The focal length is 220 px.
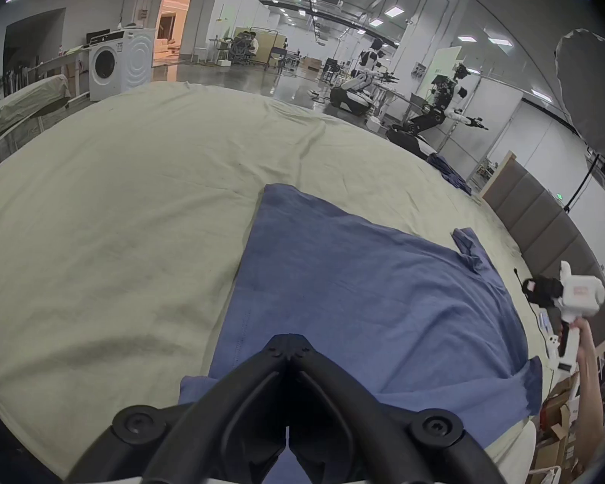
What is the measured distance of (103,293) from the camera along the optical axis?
0.142m

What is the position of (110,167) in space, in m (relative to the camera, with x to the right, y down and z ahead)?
(-0.311, -0.125, 0.245)

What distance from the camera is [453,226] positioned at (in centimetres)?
51.2

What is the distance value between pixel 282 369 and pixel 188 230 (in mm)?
199

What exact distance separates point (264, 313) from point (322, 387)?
0.131 m

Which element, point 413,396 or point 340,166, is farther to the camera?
point 340,166

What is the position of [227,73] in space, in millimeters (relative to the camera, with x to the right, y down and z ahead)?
(-1621, -3799, 3693)

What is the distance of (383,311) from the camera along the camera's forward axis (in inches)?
9.39

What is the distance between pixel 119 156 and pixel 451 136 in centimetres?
393.7

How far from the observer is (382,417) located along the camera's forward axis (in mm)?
51

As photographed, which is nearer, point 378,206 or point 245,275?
point 245,275

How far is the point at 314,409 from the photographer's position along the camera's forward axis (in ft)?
0.226

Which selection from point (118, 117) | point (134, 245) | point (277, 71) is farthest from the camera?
point (277, 71)

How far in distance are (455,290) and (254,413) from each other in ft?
1.213

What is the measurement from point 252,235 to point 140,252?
0.128m

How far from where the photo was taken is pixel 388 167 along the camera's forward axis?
61.4 cm

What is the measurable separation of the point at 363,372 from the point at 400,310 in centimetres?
10.1

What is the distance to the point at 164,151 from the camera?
0.313m

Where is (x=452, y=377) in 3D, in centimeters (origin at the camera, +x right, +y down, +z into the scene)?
(19.5, 17.2, 19.9)

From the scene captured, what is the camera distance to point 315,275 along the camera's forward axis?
240mm

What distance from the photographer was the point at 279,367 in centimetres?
8.2

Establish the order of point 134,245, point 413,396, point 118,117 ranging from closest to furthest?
point 413,396 < point 134,245 < point 118,117

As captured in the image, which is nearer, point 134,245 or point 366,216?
point 134,245
